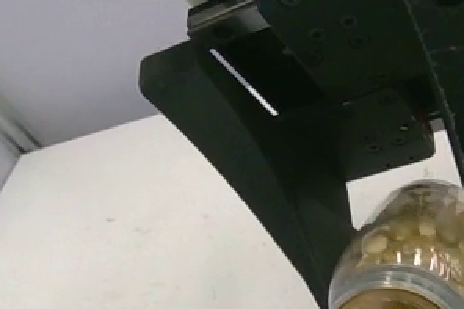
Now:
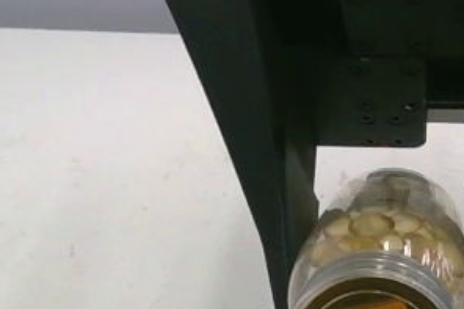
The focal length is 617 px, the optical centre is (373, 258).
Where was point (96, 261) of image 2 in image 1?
[232, 298]
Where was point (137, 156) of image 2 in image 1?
hidden
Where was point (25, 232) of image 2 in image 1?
[178, 287]
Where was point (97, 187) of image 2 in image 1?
[225, 235]
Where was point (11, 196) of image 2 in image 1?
[164, 259]
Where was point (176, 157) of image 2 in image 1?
hidden
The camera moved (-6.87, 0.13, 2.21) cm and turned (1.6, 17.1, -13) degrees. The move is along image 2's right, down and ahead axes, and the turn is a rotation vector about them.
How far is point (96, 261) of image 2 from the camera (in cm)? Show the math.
In image 1: (232, 298)
Lens distortion: small
With the camera's turn undone = (232, 298) rotated by (-1.6, -17.1, 13) degrees = (10, 262)
Parallax in x = 10 − 96 = -86 px
Pixels from centre = 10 − 373 = -363 px
Depth = (focal length × move right − pixels from centre × move ahead) / parallax = (617 × (-6.87) − (-363) × 2.21) / (-86) = (-4238.79 − (-802.23)) / (-86) = -3436.56 / (-86) = 40.0 cm
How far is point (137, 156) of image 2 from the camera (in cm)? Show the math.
In image 1: hidden, so can't triangulate
Depth ≈ 47.9 cm
